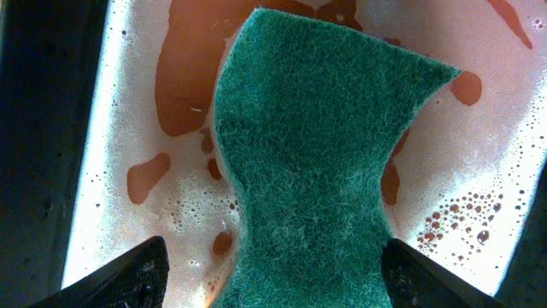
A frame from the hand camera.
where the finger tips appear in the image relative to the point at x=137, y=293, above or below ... Above
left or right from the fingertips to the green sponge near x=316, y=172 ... Right
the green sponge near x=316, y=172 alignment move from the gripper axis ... 0.6 inches to the right, 1.1 inches up
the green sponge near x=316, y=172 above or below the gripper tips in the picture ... Above
